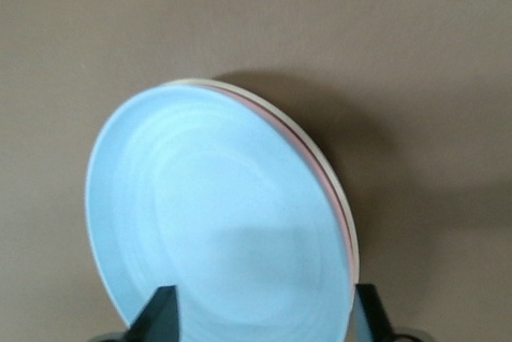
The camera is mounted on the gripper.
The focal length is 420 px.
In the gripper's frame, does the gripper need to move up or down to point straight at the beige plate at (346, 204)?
up
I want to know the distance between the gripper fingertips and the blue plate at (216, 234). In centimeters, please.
10.1
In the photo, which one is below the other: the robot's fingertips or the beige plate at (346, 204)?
the robot's fingertips
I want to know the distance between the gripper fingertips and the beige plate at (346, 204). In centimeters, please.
7.2
